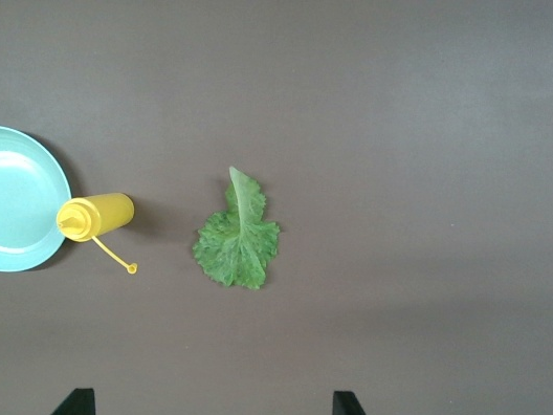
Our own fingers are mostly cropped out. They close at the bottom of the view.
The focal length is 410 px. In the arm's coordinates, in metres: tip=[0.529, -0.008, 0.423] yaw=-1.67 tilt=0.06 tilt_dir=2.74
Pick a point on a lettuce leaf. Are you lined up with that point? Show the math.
Lettuce leaf: pixel (234, 250)
Spot straight below the gripper: (239, 244)
Error right in the image: about -0.008 m
Error up in the image: about -0.009 m
Image right, in the arm's axes = (cos(yaw), sin(yaw)) = (cos(-1.67), sin(-1.67)) = (-0.099, -0.995)
Image up, in the arm's axes = (-sin(yaw), cos(yaw)) = (0.995, -0.099)
Move = error right * image right + error up * image up = -0.008 * (-0.099, -0.995) + (-0.009) * (0.995, -0.099) = (-0.008, 0.009) m
Target = tip + move = (0.529, -0.008) + (-0.008, 0.009) = (0.521, 0.001) m
Length of the move = sqrt((-0.008)^2 + 0.009^2) = 0.012 m
Lined up (within 0.02 m)? 0.012 < 0.02, so yes
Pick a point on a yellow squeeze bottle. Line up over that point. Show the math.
Yellow squeeze bottle: pixel (85, 219)
Spot straight below the gripper: (239, 244)
Error right in the image: about -0.160 m
Error up in the image: about 0.049 m
Image right, in the arm's axes = (cos(yaw), sin(yaw)) = (cos(-1.67), sin(-1.67)) = (-0.099, -0.995)
Image up, in the arm's axes = (-sin(yaw), cos(yaw)) = (0.995, -0.099)
Move = error right * image right + error up * image up = -0.160 * (-0.099, -0.995) + 0.049 * (0.995, -0.099) = (0.065, 0.154) m
Target = tip + move = (0.529, -0.008) + (0.065, 0.154) = (0.594, 0.146) m
Length of the move = sqrt(0.065^2 + 0.154^2) = 0.167 m
Lined up before the move (within 0.02 m)? 0.167 >= 0.02, so no
